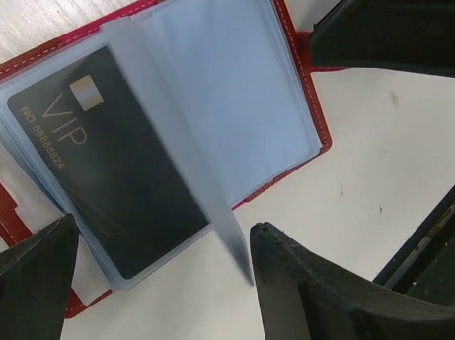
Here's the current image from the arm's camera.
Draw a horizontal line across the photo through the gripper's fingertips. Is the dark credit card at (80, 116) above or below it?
Above.
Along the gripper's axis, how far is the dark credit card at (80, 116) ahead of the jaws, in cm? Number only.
3
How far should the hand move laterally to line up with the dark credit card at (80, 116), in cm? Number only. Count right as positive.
-3
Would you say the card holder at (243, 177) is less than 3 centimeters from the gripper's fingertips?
Nope.
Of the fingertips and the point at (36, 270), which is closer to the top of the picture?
The fingertips.
